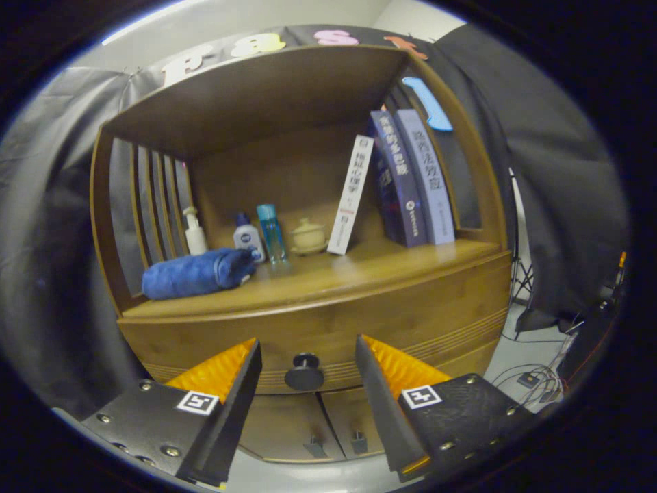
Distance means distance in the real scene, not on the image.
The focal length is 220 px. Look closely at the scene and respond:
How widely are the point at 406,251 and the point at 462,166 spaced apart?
579 mm

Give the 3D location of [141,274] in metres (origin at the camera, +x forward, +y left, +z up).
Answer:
(0.523, 0.589, -0.095)

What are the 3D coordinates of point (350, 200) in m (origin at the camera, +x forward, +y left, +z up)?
(0.388, -0.039, 0.093)

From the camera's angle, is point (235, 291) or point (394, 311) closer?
point (394, 311)

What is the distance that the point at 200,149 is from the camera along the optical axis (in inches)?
18.60

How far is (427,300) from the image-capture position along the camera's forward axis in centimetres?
21.5

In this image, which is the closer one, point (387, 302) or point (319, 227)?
point (387, 302)

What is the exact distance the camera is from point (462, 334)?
218mm

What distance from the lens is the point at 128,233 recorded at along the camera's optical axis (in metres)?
0.51

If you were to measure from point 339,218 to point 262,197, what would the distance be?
0.841 feet

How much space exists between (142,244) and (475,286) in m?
0.52

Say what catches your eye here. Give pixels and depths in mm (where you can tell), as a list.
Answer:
- countertop (357, 274): 261 mm
- slim clear blue bottle (272, 233)
- rolled blue towel (198, 273): 274 mm
- little lidded pale jar (308, 237): 457 mm
- white pump bottle (196, 232): 453 mm
- white book (350, 195): 387 mm

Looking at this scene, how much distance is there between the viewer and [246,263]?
36.6 cm

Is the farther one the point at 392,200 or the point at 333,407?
the point at 392,200

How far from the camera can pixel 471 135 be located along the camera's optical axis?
0.690 feet

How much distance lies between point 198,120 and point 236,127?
0.11 m

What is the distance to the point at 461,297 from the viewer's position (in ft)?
0.72

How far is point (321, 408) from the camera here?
197mm
